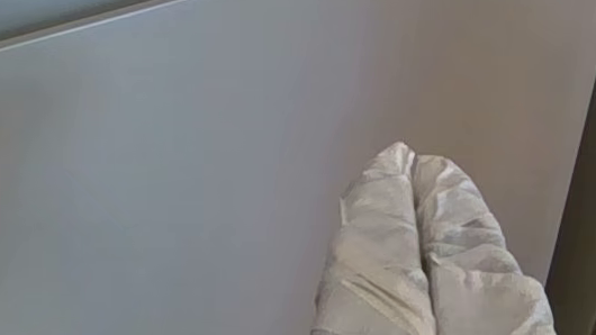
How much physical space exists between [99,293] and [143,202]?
0.040 meters

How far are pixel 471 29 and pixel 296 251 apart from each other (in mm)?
121

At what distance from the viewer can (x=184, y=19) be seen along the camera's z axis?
239 millimetres

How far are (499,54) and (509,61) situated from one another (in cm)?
1.0

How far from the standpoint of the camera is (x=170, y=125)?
25.4 centimetres

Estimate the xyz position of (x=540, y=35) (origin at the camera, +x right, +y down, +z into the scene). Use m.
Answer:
(0.113, -0.061, 0.341)

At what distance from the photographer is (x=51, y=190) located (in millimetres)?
241

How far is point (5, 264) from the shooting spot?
24.5 centimetres

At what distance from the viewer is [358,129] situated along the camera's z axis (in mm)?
306

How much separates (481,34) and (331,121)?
0.266ft

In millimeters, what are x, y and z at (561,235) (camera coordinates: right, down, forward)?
(186, 48, 508)

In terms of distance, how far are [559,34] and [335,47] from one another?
0.133 m

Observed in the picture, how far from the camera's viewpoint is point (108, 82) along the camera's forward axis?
0.235 metres

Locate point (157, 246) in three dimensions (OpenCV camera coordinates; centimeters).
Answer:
(-5.2, 3.0, 27.7)

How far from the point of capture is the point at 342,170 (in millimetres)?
312

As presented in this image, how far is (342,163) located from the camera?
0.311m

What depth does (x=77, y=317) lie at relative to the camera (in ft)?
0.893
